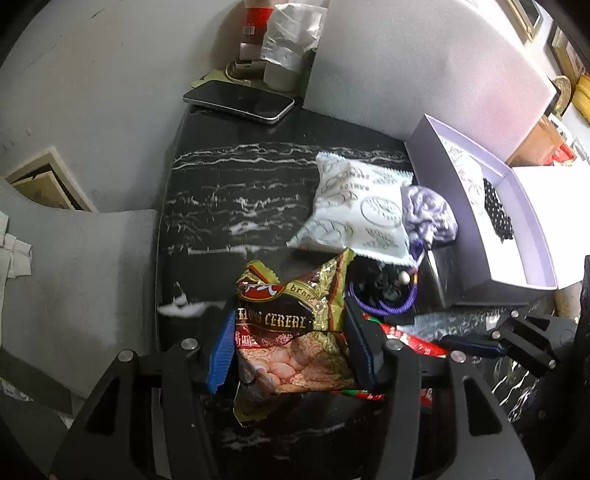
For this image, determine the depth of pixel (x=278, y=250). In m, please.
~0.165 meters
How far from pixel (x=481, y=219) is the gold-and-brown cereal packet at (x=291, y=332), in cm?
~29.8 centimeters
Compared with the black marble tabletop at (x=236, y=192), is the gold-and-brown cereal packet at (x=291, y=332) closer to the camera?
yes
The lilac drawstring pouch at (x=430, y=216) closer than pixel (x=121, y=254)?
yes
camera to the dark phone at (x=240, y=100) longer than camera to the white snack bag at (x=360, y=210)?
yes
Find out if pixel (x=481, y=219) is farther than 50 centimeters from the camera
no
